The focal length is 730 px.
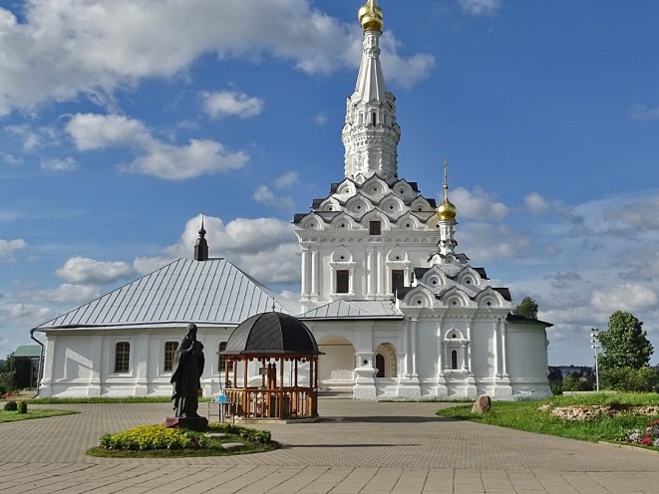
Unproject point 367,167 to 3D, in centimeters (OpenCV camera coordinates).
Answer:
(249, -518, 4750)

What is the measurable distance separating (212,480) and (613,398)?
16.7 m

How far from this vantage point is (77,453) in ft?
49.3

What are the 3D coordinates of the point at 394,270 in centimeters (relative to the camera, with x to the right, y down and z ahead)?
(389, 138, 4373)

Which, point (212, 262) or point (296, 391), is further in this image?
point (212, 262)

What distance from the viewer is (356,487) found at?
10.4 meters

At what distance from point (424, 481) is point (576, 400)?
47.7 ft

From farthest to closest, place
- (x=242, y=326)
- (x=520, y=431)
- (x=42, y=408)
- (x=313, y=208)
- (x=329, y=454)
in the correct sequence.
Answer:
(x=313, y=208) → (x=42, y=408) → (x=242, y=326) → (x=520, y=431) → (x=329, y=454)

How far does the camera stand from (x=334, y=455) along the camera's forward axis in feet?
47.2

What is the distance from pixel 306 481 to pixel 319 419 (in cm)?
1337

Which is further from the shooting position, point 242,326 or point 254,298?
point 254,298

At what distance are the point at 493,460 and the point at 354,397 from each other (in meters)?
24.5

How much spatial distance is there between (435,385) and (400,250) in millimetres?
9092

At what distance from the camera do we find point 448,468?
1246cm

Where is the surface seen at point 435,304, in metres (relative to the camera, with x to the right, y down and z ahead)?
(5.56, 2.99, 38.48)

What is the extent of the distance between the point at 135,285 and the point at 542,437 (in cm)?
2942

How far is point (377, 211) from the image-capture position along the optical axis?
43869 mm

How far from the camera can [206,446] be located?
47.5 feet

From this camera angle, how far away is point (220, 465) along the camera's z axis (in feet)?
42.1

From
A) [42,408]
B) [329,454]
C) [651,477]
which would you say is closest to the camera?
[651,477]

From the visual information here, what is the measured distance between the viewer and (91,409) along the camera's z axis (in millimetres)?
30761

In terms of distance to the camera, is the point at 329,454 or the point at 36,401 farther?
the point at 36,401

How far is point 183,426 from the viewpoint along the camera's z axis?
16584 millimetres
